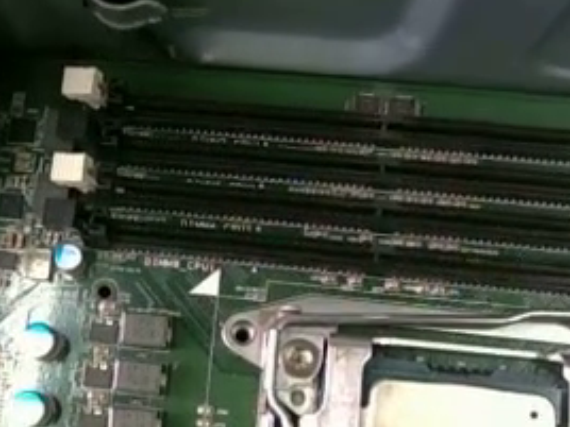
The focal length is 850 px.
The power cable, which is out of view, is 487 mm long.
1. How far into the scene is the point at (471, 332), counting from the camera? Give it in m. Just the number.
0.191
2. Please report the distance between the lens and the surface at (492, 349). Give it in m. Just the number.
0.189
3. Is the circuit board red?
No, it's green.
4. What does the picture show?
It shows a close view of a computer motherboard with a row of dark memory slots above a metal-framed processor socket.
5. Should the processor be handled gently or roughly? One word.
Gently
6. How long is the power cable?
The power cable is 487 mm long.
